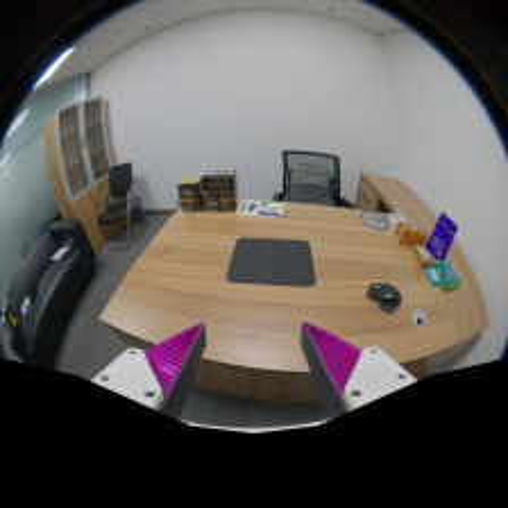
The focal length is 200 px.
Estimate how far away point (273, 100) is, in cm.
140.1
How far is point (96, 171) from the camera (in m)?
1.59
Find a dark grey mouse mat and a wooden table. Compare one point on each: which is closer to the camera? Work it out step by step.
Dark grey mouse mat: at (273, 261), depth ≈ 61.8 cm
Wooden table: at (205, 291), depth ≈ 53.6 cm
Comparison: 53.6 < 61.8
Closer to the camera: wooden table
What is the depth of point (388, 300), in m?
0.46
